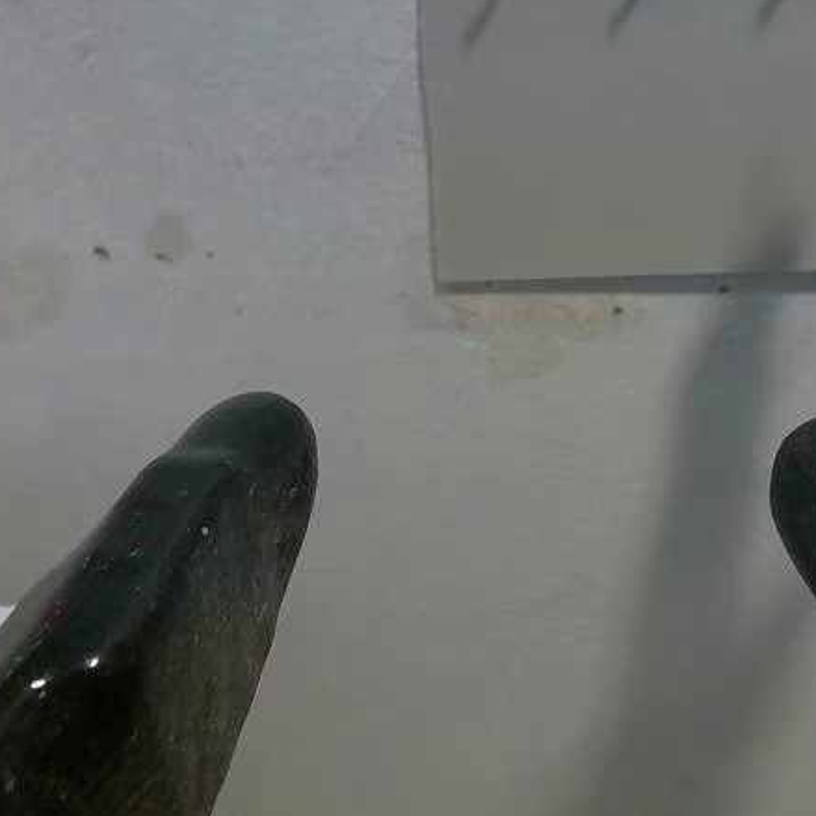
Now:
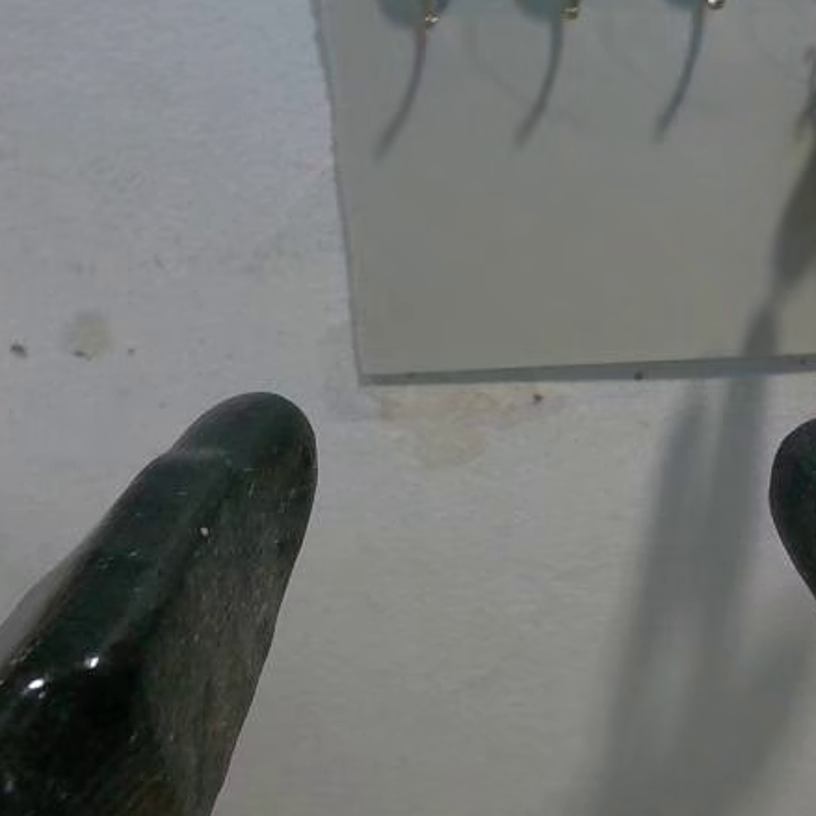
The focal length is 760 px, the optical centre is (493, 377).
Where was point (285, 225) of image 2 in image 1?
[366, 124]
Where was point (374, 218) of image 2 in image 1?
[457, 116]
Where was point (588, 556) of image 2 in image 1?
[662, 478]
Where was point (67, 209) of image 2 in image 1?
[150, 106]
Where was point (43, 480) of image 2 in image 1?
[123, 384]
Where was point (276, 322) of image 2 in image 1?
[353, 226]
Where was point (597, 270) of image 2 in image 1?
[687, 174]
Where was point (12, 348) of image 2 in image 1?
[95, 250]
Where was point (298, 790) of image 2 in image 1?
[361, 703]
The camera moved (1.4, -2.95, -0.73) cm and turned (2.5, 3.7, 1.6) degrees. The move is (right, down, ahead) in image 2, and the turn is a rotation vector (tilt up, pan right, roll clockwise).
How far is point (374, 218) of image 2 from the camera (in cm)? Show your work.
Same point in image 1: (457, 116)
Lens distortion: small
Without the rotation = (457, 116) rotated by (-2.5, -3.7, -1.6) degrees = (402, 153)
Disparity in y = 153 - 218 = -65 px
Pixels from centre = 153 - 377 = -224 px
Depth = (focal length * move down - pixels from centre * move ahead) / disparity = (760 * (-2.95) - (-224) * (-0.73)) / (-65) = (-2242 - 163.52) / (-65) = -2405.52 / (-65) = 37.0 cm
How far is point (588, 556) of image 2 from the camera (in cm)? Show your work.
Same point in image 1: (662, 478)
Lens distortion: small
Without the rotation = (662, 478) rotated by (-2.5, -3.7, -1.6) degrees = (615, 506)
Disparity in y = 506 - 556 = -50 px
Pixels from centre = 506 - 377 = 129 px
Depth = (focal length * move down - pixels from centre * move ahead) / disparity = (760 * (-2.95) - 129 * (-0.73)) / (-50) = (-2242 - (-94.17)) / (-50) = -2147.83 / (-50) = 43.0 cm
